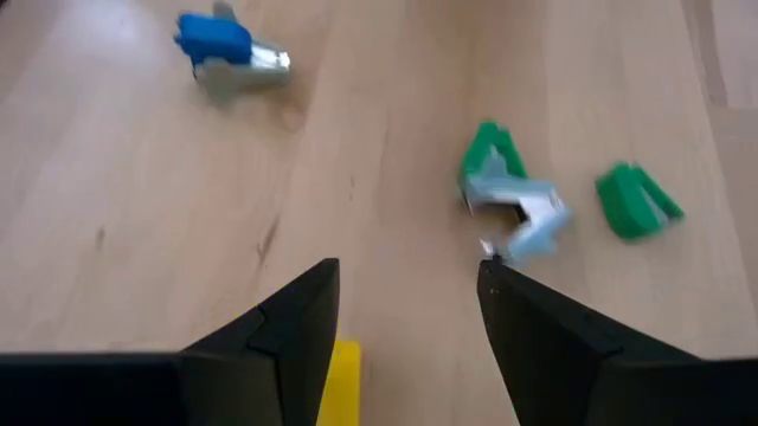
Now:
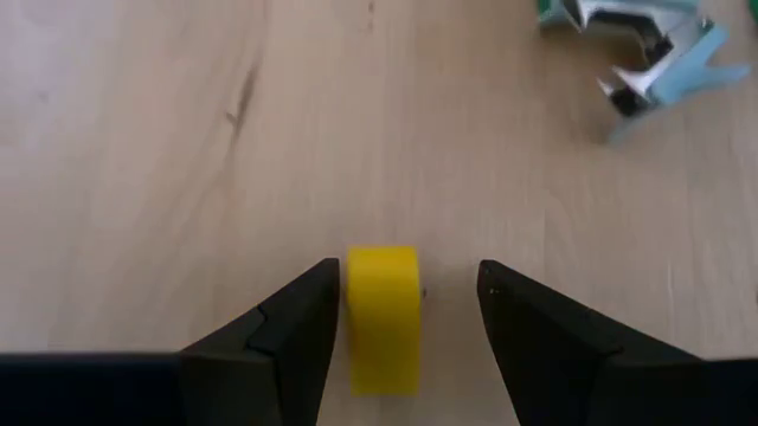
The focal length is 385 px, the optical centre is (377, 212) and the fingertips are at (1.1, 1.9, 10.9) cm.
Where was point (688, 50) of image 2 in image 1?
[539, 227]
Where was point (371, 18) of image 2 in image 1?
[352, 191]
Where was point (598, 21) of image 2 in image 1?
[488, 205]
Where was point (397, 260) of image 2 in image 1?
[348, 347]
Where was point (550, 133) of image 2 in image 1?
[460, 269]
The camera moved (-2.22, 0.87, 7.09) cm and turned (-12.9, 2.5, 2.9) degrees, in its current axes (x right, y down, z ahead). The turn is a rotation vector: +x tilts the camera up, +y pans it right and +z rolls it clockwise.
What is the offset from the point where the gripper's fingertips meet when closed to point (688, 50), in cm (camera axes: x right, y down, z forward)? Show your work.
In image 1: (539, 227)
Lens distortion: small
With the camera's turn undone = (539, 227) rotated by (12.9, -2.5, -2.9) degrees = (521, 132)
Parallax in x = 521 − 688 = -167 px
Pixels from centre = 521 − 377 = 144 px
Depth = (focal length × move right − pixels from centre × move ahead) / parallax = (385 × (-2.22) − 144 × 7.09) / (-167) = (-854.7 − 1020.96) / (-167) = -1875.66 / (-167) = 11.2 cm
Right of the camera ≈ 9.2 cm
Down from the camera ≈ -4.8 cm
From the fingertips = (right, down, depth) − fingertips = (9.2, -4.8, 11.2) − (1.1, 1.9, 10.9) = (8.1, -6.7, 0.3) cm
Would the fingertips close on that exact spot? no
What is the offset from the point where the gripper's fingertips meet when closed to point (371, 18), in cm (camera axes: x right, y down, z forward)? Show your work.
In image 1: (352, 191)
Lens distortion: small
With the camera's turn undone = (352, 191) rotated by (12.9, -2.5, -2.9) degrees = (330, 103)
Parallax in y = 103 − 18 = 85 px
Pixels from centre = 103 − 212 = -109 px
Depth = (focal length × move down − pixels from centre × move ahead) / parallax = (385 × 0.87 − (-109) × 7.09) / 85 = (334.95 − (-772.81)) / 85 = 1107.76 / 85 = 13.0 cm
Right of the camera = (x − centre x) × depth / focal length = (371 − 377) × 13.0 / 385 = -0.2 cm
Down from the camera = (y − centre y) × depth / focal length = (18 − 212) × 13.0 / 385 = -6.6 cm
From the fingertips = (right, down, depth) − fingertips = (-0.2, -6.6, 13.0) − (1.1, 1.9, 10.9) = (-1.3, -8.5, 2.1) cm
Would the fingertips close on that exact spot? no
